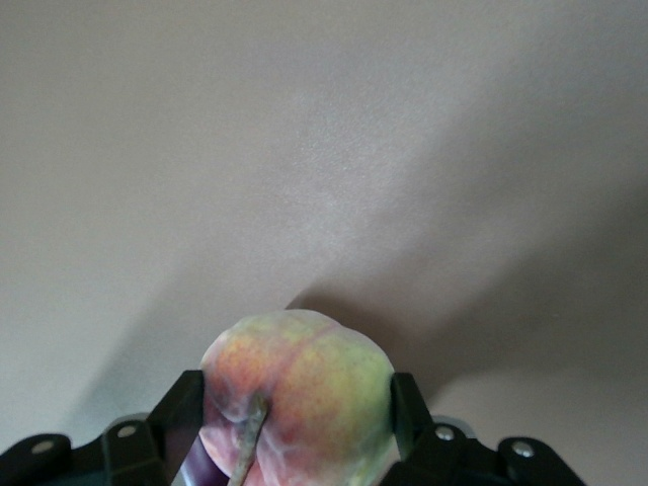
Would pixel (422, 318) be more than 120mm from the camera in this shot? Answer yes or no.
yes
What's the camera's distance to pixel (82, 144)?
228mm
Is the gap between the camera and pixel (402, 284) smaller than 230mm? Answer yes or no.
yes
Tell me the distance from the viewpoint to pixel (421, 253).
171mm
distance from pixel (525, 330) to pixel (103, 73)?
249mm
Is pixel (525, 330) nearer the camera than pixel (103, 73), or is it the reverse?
pixel (525, 330)
